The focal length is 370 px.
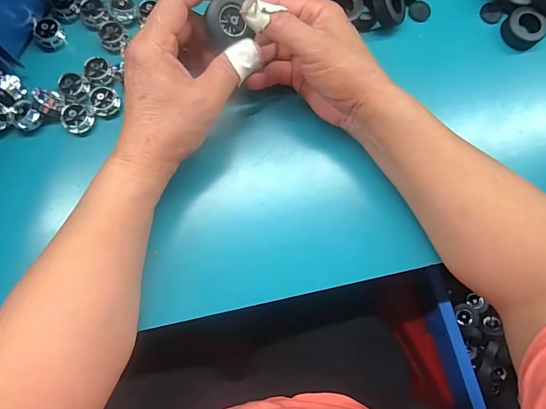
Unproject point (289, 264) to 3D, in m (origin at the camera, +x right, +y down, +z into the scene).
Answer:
(0.014, 0.051, 0.311)

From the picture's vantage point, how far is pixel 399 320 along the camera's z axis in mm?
579

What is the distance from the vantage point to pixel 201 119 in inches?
9.71

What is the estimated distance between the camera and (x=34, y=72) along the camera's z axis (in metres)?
0.322

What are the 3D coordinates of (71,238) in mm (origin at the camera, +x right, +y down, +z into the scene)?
(-133, 22, 242)

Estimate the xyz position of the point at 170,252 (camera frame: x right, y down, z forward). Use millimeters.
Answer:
(-84, 39, 301)

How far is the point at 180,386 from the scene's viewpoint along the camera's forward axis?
0.444m

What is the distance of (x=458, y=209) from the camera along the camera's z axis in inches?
10.42

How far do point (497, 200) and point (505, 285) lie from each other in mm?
64

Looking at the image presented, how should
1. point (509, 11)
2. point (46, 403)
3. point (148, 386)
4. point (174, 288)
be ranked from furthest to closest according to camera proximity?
point (148, 386)
point (509, 11)
point (174, 288)
point (46, 403)

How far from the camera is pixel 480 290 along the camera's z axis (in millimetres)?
288

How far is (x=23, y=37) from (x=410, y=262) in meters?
0.380

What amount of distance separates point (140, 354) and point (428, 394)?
455 millimetres

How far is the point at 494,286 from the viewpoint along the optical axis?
27.5cm

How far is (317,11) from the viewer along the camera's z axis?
0.909ft

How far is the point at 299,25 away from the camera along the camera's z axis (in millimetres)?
252

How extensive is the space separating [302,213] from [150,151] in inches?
5.42

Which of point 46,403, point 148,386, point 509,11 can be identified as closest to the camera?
point 46,403

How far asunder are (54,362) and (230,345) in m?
0.271

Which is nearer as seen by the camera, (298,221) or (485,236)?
(485,236)

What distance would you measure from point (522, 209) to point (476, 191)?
0.034m

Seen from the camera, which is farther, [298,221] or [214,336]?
[214,336]

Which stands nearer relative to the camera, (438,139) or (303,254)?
(438,139)
